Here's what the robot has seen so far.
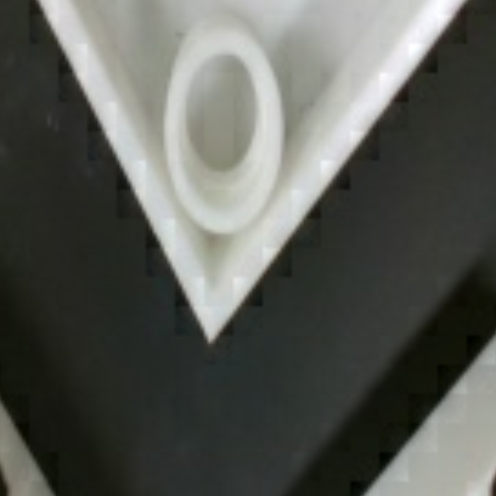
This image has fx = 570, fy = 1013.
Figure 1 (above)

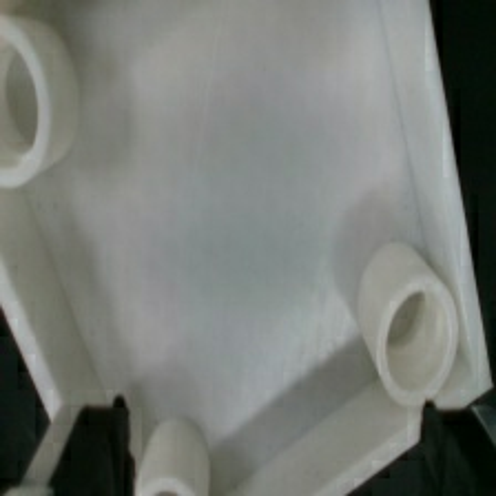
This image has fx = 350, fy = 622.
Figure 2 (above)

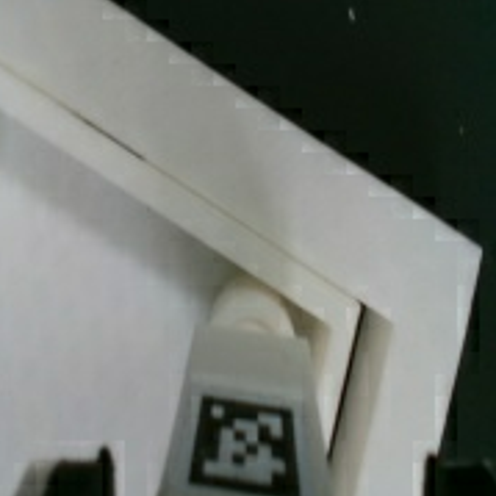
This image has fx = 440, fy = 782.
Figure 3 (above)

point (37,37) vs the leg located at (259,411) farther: point (37,37)
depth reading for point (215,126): 0.126 m
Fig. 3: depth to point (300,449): 0.085 m
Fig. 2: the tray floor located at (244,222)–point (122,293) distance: 0.058 m
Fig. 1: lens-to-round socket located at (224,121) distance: 0.182 m
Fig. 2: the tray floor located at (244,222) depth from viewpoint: 0.155 m
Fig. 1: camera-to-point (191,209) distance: 0.156 m
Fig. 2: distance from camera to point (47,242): 0.152 m
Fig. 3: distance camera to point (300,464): 0.082 m
